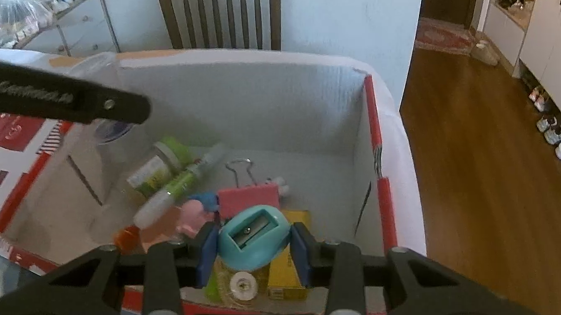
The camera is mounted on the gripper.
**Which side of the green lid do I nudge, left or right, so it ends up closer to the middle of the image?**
left

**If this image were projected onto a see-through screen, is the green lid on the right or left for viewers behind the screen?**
right

